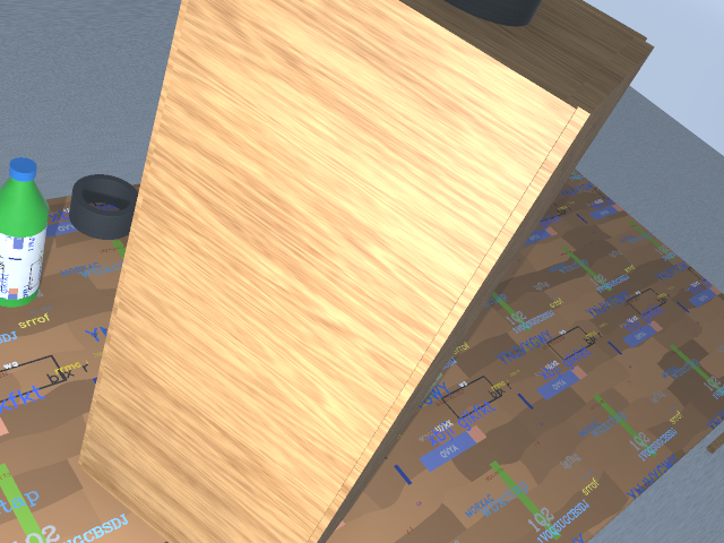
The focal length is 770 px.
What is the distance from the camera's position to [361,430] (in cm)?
63.7

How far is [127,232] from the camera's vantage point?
3.934ft

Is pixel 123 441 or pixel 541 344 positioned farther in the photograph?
pixel 541 344

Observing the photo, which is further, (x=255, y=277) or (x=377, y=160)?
(x=255, y=277)

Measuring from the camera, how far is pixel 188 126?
586 millimetres

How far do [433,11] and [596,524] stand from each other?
0.886 metres

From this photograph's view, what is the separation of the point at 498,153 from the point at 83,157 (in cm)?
237.6

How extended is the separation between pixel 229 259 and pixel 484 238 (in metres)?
0.225

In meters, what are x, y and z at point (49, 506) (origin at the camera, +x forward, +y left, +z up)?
(0.854, 0.345, -0.259)

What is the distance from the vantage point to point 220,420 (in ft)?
2.382

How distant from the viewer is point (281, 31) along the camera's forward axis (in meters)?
0.510

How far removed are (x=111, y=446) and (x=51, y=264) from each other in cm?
37.3

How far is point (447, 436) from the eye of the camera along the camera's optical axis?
3.740ft

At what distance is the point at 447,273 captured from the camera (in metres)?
0.528

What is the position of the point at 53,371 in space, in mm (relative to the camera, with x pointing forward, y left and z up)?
(980, 390, -127)

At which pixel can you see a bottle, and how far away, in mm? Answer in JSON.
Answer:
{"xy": [22, 234], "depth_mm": 949}

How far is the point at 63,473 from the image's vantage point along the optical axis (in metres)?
0.887

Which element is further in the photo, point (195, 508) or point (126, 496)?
point (126, 496)
